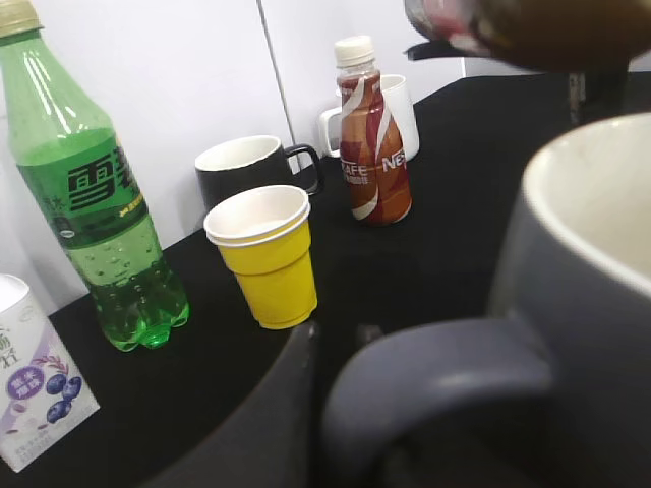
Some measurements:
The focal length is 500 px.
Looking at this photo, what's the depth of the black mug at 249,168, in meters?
Close to 0.424m.
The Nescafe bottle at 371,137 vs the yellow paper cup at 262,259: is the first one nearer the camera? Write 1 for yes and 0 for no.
0
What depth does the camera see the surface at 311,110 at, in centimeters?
Roughly 61.0cm.
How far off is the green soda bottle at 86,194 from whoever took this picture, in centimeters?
Close to 30.0cm.
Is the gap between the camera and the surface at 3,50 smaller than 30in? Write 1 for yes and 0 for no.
1
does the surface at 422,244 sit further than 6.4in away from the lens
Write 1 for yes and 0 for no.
1
